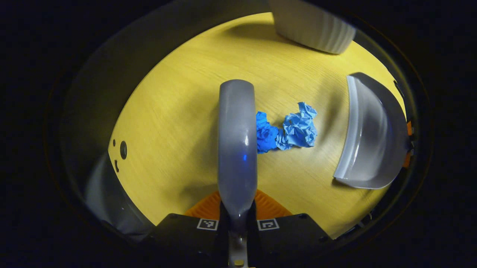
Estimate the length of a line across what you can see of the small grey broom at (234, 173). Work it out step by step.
Physical size ≈ 3.5 cm
Opposite edges: (218, 173), (257, 173)
Size in pixels = 257 - 218 = 39 px
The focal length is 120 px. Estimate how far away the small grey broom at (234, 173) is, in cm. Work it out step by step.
Depth = focal length · physical size / size in pixels = 120 · 3.5 / 39 = 10.8 cm
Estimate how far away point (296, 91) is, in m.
0.147
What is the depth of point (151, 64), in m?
0.202
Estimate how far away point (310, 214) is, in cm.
12.1
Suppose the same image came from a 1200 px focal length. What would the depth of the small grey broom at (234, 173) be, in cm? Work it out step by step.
Depth = focal length · physical size / size in pixels = 1200 · 3.5 / 39 = 107.7 cm
